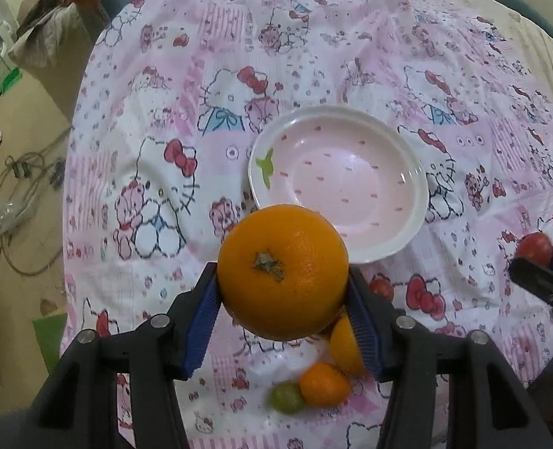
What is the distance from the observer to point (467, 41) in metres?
0.419

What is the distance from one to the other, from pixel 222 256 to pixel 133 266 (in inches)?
6.45

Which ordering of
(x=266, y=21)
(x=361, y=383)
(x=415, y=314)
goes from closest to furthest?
(x=361, y=383)
(x=415, y=314)
(x=266, y=21)

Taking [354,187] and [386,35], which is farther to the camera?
[386,35]

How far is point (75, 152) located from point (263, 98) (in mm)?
269

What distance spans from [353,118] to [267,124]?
11.0 cm

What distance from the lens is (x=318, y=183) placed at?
289mm

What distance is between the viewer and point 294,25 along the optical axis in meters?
0.374

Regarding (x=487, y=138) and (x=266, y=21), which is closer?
(x=487, y=138)

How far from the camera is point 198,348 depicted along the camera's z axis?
3.13 inches

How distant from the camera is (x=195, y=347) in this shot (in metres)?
0.076

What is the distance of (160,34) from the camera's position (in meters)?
0.329

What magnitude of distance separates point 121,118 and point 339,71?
1.033 feet

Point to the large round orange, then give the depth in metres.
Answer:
(282,277), 0.097 metres

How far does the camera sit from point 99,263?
0.780 ft

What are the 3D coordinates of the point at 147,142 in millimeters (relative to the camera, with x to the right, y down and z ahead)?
(-145, -90, 262)

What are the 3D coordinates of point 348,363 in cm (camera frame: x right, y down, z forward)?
(5.8, 11.5, 19.1)

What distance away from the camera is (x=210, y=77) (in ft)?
1.081

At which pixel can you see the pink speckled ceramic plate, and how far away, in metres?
[417, 203], 0.259 metres
